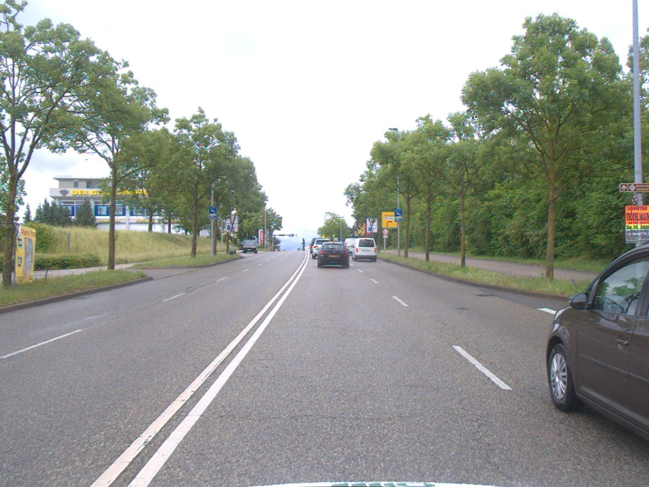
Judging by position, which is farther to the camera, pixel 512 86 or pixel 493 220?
pixel 493 220

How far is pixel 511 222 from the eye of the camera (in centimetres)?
4335

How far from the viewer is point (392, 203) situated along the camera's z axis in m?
66.7

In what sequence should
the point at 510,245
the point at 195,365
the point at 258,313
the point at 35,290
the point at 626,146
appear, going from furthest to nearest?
the point at 510,245, the point at 35,290, the point at 626,146, the point at 258,313, the point at 195,365

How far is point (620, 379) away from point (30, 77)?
19902 mm

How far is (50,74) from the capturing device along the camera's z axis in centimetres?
1835

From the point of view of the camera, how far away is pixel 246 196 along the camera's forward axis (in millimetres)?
58452

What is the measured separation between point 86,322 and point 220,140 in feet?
116

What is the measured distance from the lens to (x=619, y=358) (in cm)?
501

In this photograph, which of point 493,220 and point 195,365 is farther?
point 493,220

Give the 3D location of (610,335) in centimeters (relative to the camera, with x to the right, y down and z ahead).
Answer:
(230, 71, 518)

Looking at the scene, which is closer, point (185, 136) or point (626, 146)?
point (626, 146)

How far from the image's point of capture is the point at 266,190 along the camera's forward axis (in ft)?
218

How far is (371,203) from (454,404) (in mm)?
61900

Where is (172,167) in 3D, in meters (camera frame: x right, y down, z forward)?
(-10.44, -5.01, 45.49)

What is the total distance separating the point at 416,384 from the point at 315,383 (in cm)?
111

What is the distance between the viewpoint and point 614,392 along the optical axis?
5048mm

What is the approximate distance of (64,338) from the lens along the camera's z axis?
37.3ft

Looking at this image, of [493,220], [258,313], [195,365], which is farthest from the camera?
[493,220]

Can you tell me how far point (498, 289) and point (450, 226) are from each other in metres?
46.9

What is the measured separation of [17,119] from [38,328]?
38.6 ft

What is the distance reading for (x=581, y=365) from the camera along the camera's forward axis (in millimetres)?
5769

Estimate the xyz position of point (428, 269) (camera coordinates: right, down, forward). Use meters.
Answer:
(5.47, 1.30, 34.07)
